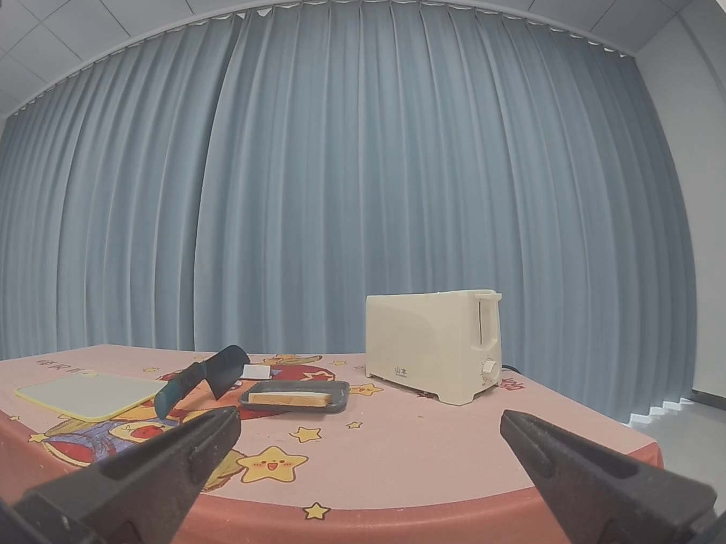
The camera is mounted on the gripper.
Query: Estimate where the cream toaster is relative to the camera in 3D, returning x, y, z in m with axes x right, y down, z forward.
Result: [0.095, 0.097, 0.386]
